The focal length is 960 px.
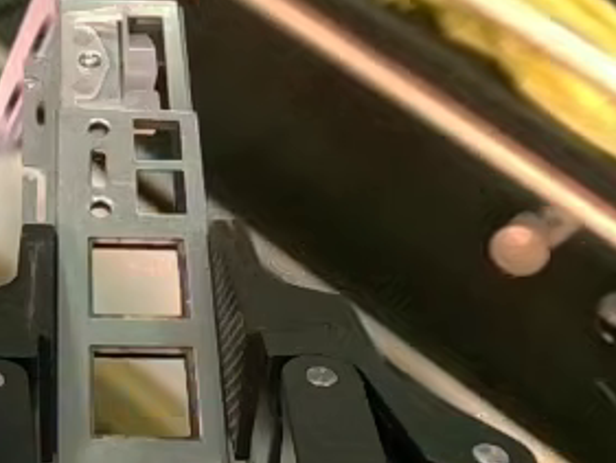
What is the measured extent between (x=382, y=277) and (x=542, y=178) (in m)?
0.38

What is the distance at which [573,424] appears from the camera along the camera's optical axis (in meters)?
1.35

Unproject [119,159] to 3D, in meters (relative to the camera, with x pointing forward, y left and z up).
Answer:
(0.174, 0.035, 0.013)

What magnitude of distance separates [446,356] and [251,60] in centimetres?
51.8

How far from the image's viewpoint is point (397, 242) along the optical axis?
4.506 ft

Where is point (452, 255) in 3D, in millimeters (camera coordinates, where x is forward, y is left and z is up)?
(1425, -194, -35)

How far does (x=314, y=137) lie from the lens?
141.9 centimetres

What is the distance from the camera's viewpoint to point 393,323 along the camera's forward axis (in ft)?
4.12

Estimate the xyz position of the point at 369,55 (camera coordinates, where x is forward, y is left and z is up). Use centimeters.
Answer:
(95.4, -5.4, 16.7)

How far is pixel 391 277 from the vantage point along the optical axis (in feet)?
4.31

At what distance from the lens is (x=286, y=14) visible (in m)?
0.96

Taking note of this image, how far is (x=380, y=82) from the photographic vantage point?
0.96m

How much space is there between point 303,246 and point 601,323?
525mm

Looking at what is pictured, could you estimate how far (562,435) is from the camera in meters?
1.32

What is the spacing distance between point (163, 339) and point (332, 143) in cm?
128.4

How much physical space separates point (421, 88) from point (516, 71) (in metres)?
0.08

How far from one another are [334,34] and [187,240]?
0.81 metres

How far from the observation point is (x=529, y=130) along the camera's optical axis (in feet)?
3.09
